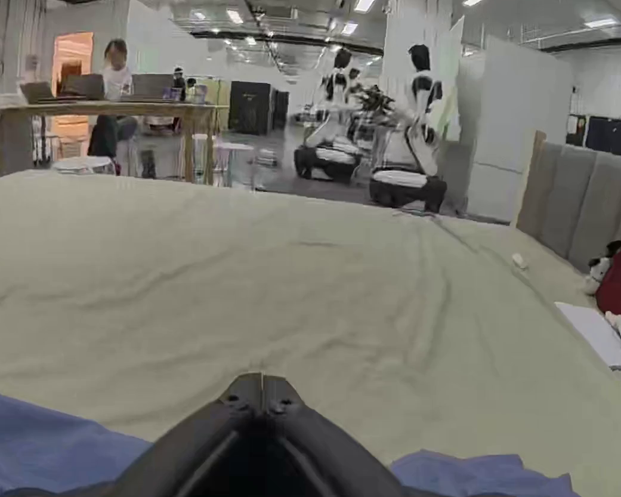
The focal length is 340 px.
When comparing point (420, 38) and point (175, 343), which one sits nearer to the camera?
point (175, 343)

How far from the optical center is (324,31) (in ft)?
23.580

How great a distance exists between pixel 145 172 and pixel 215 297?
281.0cm

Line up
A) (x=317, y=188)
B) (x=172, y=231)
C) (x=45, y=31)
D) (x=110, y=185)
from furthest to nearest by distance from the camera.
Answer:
(x=45, y=31)
(x=317, y=188)
(x=110, y=185)
(x=172, y=231)

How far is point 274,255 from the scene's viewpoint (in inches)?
25.92

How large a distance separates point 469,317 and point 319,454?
54.0cm

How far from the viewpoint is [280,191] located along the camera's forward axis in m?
3.115

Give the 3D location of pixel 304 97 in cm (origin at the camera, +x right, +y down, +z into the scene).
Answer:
(-7.8, -345.9, 730.8)

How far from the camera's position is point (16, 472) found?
0.530ft

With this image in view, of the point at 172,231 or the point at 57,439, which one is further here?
the point at 172,231

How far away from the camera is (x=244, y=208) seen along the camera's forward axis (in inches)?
35.66

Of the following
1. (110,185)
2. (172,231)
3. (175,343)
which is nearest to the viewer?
(175,343)

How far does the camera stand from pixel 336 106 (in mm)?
3472

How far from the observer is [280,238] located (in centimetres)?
74.8

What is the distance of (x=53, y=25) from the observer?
4.671 meters

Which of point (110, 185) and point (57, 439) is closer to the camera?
point (57, 439)

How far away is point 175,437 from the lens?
72 mm

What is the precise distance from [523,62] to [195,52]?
7.049 meters

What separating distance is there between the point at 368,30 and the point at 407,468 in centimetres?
857.3

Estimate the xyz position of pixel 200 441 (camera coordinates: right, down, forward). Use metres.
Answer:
(-0.025, 0.048, 0.071)

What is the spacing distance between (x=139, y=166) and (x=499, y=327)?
10.156ft

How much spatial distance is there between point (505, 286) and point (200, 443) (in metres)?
0.750

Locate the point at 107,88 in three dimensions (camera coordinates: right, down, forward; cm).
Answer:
(-145.2, -115.9, 197.1)
